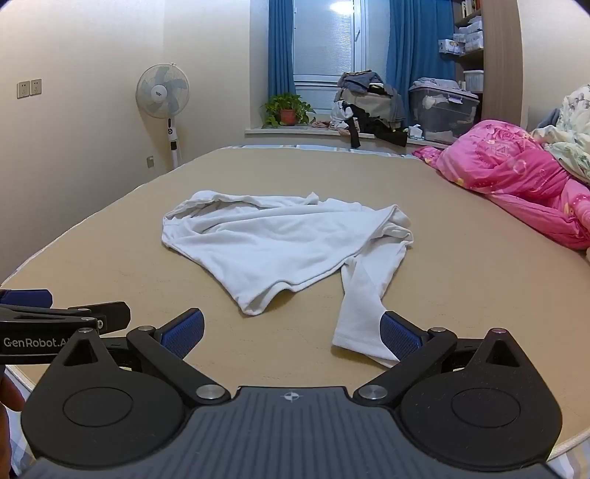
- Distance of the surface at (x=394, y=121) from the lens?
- 225 centimetres.
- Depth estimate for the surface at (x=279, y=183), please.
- 94 centimetres.
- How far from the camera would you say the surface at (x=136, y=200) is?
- 81 centimetres.
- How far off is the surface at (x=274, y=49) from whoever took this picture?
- 245 centimetres.
